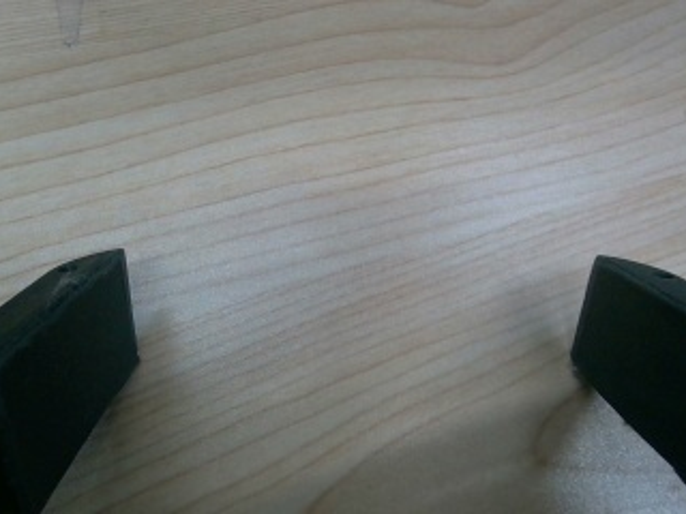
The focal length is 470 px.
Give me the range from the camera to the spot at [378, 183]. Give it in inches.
4.4 in
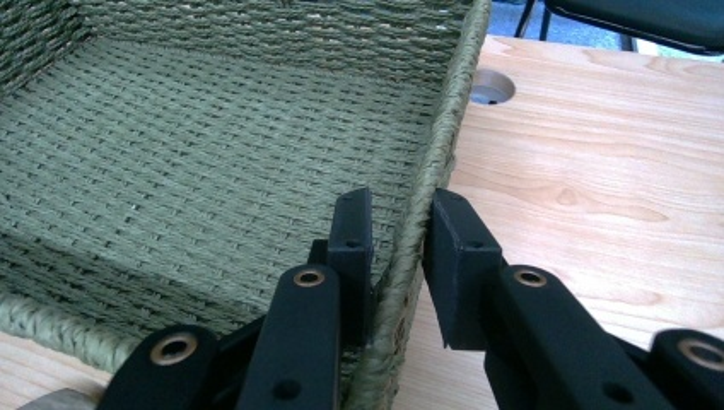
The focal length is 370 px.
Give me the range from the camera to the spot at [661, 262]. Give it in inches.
8.3 in
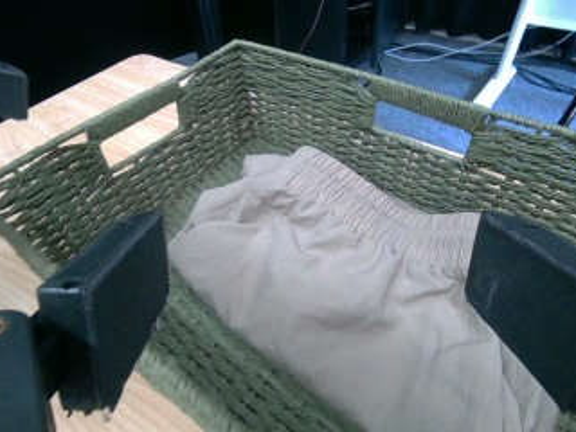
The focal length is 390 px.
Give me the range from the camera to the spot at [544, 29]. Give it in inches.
67.2 in
